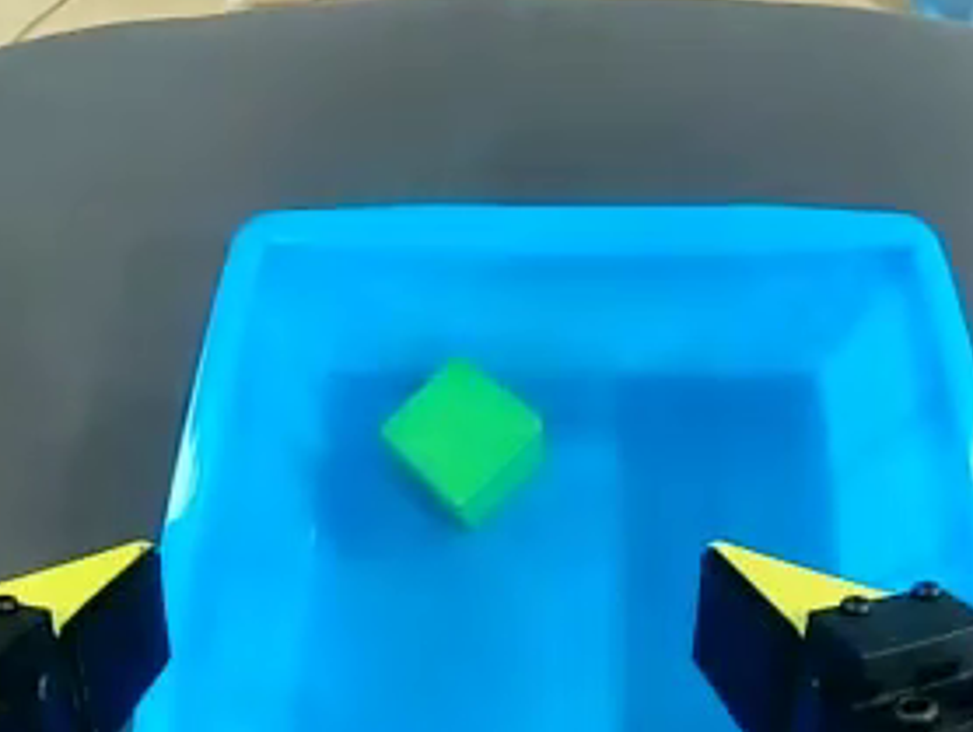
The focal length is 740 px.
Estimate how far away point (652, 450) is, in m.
0.199
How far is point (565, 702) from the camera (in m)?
0.168
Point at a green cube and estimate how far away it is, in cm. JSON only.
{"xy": [460, 436], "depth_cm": 18.0}
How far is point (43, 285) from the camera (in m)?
0.260
